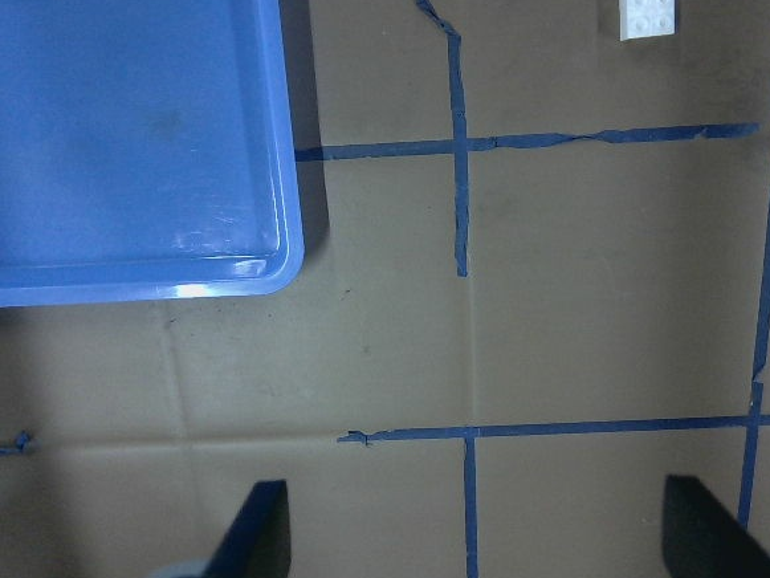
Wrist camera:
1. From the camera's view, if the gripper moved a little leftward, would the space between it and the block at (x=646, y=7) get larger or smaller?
larger
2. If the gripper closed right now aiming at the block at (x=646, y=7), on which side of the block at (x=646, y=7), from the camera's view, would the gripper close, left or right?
left
